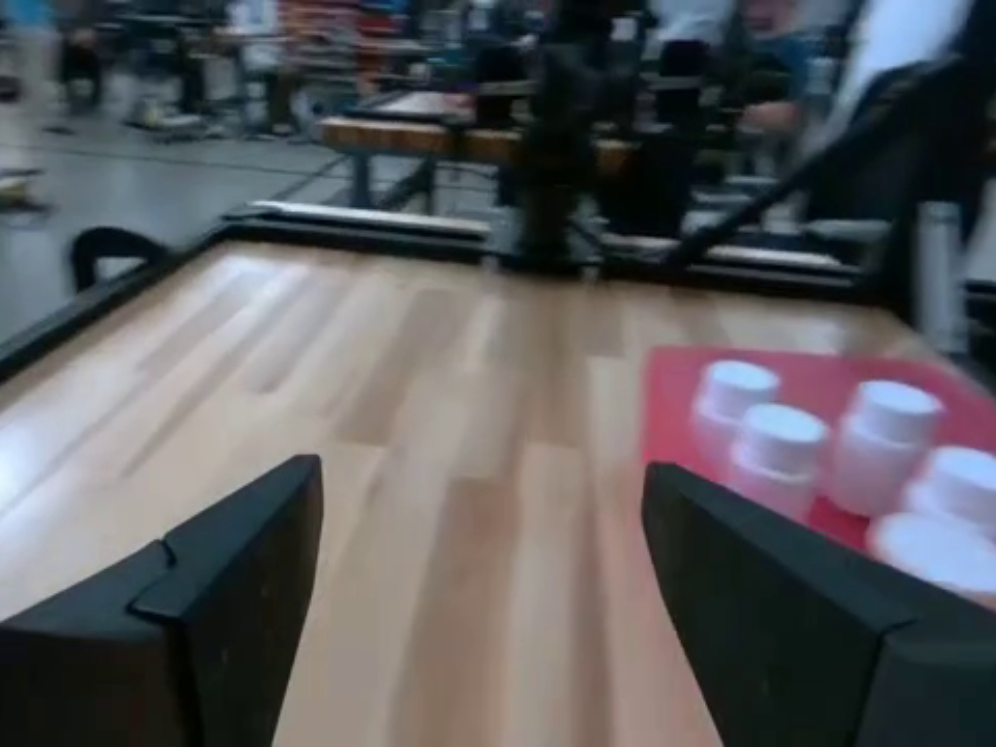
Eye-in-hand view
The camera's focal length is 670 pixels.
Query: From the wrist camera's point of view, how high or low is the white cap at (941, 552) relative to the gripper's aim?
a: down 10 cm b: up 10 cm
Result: a
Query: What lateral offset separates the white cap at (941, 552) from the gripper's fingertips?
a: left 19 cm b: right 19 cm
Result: b
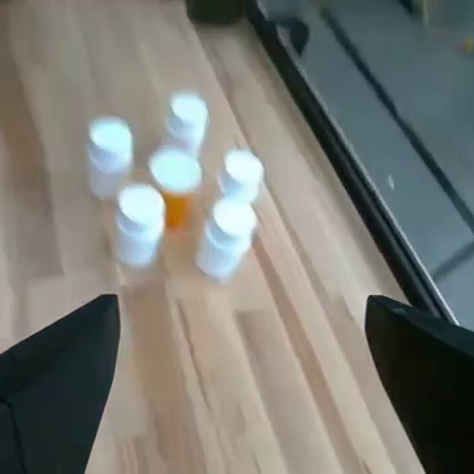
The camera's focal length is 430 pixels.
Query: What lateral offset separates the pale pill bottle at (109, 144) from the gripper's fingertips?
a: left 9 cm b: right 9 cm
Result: a
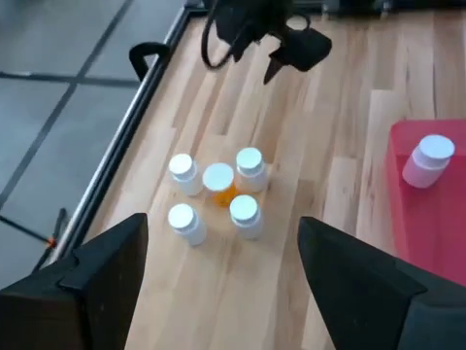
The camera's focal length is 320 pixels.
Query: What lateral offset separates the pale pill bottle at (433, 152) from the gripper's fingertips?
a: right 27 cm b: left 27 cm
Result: a
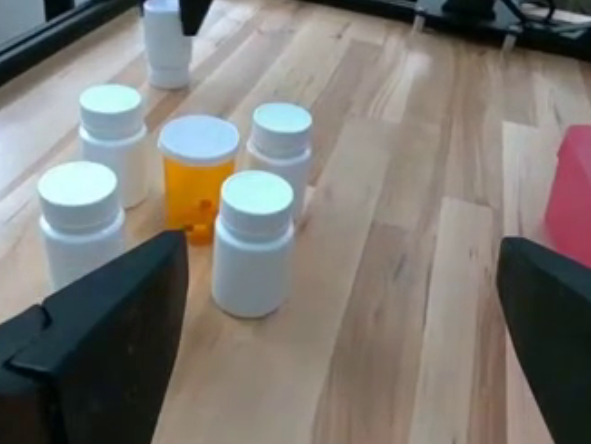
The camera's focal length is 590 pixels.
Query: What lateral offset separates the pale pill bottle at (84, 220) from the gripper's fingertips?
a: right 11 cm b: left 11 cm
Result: b
